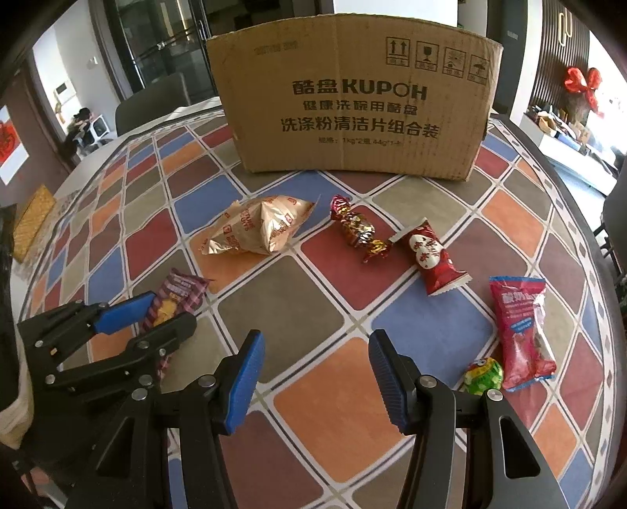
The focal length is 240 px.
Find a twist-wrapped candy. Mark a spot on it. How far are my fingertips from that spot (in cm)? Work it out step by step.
Where the fingertips would meet: pixel (319, 336), depth ≈ 12.9 cm
Twist-wrapped candy: pixel (357, 230), depth ≈ 16.0 cm
Forward = object depth − fingertip depth = 16.0 − 12.9 = 3.1 cm
Right of the fingertips ≈ 2.6 cm
Down from the fingertips ≈ -6.3 cm
Total distance = √(forward² + right² + down²) = √(3.1² + 2.6² + (-6.3)²) = 7.5 cm
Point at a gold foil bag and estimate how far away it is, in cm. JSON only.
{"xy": [258, 225], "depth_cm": 15.1}
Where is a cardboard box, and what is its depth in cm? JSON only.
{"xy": [362, 92], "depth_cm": 14.4}
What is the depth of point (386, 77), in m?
0.128
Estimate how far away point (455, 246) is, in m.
0.166
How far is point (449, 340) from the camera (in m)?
0.131
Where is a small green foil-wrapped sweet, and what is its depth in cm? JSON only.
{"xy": [484, 375], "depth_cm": 9.8}
